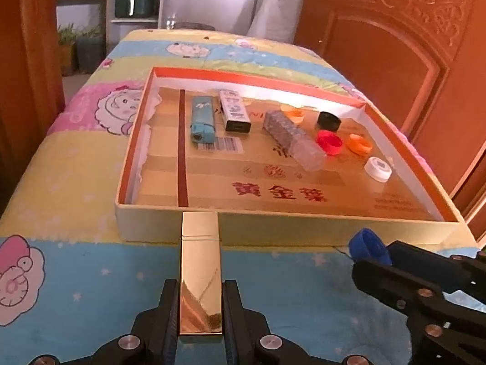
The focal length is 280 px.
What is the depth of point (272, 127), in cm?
27.2
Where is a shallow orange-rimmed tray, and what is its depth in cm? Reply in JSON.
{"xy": [267, 201], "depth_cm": 19.5}
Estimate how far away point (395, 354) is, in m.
0.14
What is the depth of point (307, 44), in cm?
90.2
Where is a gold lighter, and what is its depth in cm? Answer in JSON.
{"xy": [201, 288], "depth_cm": 11.7}
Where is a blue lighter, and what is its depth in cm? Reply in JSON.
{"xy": [201, 119], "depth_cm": 25.9}
